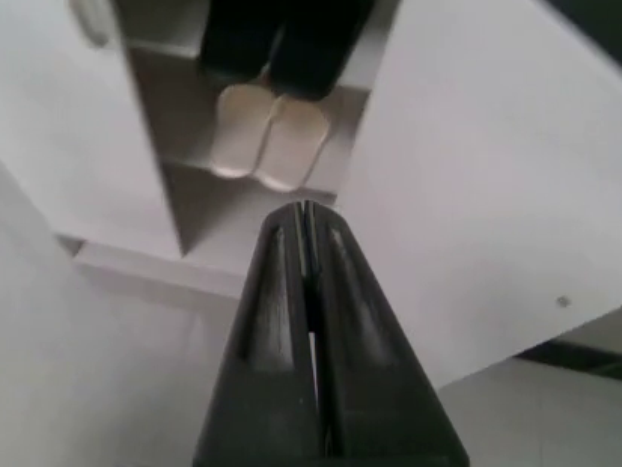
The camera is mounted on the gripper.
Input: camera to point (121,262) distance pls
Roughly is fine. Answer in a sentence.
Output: Point (121,262) sits about 92 centimeters away.
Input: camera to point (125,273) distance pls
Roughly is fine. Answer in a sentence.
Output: Point (125,273) sits about 93 centimeters away.
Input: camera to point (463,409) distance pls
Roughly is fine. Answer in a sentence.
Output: Point (463,409) sits about 96 centimeters away.
